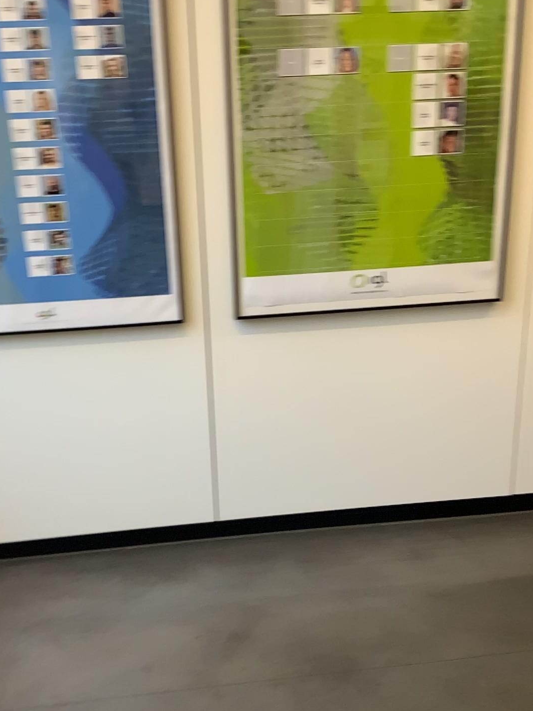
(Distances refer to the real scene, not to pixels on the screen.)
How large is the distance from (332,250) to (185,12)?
857 mm

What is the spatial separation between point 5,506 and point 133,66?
1547mm

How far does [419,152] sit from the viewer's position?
2.60m

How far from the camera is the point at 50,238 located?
99.1 inches

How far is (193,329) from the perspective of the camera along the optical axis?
107 inches

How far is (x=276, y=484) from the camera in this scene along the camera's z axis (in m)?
2.94

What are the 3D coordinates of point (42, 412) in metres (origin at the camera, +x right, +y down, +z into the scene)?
(-0.76, 0.19, 2.71)

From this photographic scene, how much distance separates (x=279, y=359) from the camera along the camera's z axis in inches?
110

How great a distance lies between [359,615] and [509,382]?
102 centimetres

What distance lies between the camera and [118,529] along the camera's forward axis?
290cm

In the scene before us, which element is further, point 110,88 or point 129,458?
point 129,458

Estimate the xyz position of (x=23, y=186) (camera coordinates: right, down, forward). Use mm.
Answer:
(-747, -521, 2458)

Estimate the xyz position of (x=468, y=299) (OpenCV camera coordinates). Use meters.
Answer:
(0.69, -0.19, 2.79)

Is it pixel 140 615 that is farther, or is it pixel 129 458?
pixel 129 458

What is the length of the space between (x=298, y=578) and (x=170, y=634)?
0.50m

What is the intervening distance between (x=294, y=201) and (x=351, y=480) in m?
1.05

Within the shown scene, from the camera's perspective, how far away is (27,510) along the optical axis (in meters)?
2.82

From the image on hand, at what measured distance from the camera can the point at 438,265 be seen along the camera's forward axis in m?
2.74

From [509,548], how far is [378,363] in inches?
31.4

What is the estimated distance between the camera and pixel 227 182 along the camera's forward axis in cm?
257
